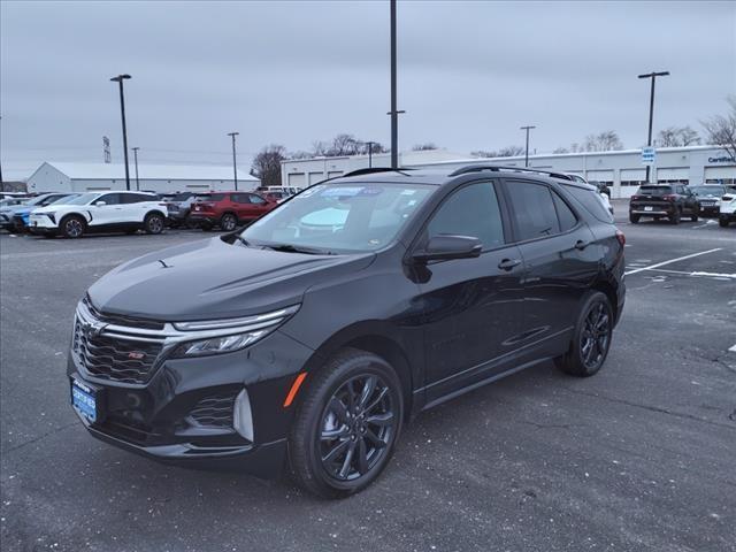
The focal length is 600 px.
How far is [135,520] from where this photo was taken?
9.86ft

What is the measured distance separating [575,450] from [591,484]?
431 millimetres

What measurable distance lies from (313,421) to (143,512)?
3.36 ft

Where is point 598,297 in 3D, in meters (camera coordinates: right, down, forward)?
(1.96, 0.18, 5.12)

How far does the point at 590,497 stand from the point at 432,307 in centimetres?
131

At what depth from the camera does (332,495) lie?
10.2 feet

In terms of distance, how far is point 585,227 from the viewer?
201 inches

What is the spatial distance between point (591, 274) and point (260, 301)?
3.21m

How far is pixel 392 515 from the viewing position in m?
3.03

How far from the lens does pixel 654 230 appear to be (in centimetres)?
2228

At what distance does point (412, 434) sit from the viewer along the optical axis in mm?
3994

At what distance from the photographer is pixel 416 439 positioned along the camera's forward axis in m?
3.90

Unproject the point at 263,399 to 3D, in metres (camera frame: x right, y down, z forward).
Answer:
(-0.47, 0.56, 2.75)

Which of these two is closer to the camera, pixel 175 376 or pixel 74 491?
pixel 175 376

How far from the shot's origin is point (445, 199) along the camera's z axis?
3828mm

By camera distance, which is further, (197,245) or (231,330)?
(197,245)

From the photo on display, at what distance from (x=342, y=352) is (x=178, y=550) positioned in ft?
3.88

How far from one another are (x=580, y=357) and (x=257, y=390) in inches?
126

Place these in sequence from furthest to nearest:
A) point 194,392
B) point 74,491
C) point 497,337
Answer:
point 497,337 → point 74,491 → point 194,392

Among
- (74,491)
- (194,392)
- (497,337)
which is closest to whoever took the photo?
(194,392)

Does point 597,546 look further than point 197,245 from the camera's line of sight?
No

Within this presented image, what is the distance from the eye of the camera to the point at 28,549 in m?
2.78

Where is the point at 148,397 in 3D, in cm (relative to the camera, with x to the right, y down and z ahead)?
(-99, 55, 273)
